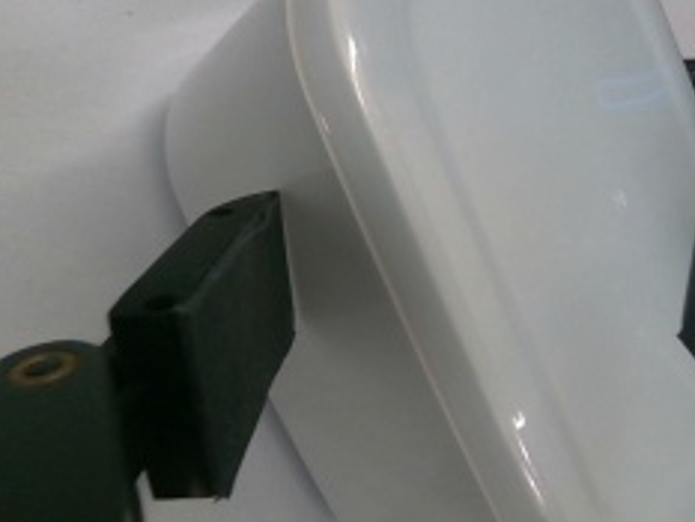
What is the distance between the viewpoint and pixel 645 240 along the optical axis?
119 mm

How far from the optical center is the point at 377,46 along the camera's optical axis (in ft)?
0.279

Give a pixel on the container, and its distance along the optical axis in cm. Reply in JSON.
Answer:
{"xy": [487, 225], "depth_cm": 9.2}

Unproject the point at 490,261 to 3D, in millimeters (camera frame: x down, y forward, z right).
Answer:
(0, 91, 21)

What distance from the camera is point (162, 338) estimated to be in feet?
0.223

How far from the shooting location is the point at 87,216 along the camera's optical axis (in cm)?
12.4

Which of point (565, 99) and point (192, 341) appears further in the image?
point (565, 99)

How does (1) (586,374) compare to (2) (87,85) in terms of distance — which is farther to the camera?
(2) (87,85)

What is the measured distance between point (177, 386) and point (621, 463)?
0.229 feet

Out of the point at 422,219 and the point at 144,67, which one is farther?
the point at 144,67

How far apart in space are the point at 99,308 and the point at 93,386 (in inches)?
2.28

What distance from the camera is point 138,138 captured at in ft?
0.436

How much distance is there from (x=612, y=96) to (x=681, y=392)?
5.9 centimetres

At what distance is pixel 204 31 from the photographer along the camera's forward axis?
14.7 centimetres

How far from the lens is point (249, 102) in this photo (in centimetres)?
10.0

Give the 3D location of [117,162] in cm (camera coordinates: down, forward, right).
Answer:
(-1.9, 12.9, -4.2)

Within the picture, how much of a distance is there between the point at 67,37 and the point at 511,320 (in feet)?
0.321

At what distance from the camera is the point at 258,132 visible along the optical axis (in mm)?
95
